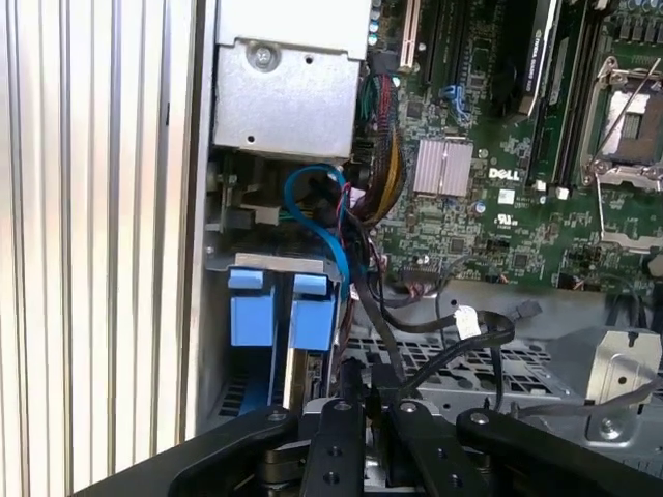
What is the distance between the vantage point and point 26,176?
1.111 ft

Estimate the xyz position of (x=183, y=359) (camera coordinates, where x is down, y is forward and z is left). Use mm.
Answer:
(53, 204, 74)

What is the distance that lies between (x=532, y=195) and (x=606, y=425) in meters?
0.182

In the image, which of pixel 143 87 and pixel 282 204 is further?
pixel 143 87

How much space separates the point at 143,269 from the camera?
360 mm

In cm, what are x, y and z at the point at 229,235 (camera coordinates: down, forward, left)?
(-1.0, 22.7, 5.7)

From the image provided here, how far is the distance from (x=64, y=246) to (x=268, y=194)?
8.28 inches

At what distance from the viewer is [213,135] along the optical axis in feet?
0.603

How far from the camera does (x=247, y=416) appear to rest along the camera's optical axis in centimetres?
10.9

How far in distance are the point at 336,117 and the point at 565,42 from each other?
9.05 inches

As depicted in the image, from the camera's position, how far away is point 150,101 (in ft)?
1.101

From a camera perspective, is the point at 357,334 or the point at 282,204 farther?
the point at 357,334

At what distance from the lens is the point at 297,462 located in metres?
0.106

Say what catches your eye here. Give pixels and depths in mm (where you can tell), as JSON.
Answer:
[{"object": "disk", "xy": [312, 325], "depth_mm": 211}, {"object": "green motherboard", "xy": [497, 186], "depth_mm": 338}, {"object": "thin blue cable", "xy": [291, 198]}]

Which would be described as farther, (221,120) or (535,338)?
(535,338)

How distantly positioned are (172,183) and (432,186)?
0.714 feet

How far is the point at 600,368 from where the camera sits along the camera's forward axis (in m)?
0.283

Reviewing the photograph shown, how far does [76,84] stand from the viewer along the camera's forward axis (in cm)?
32.9
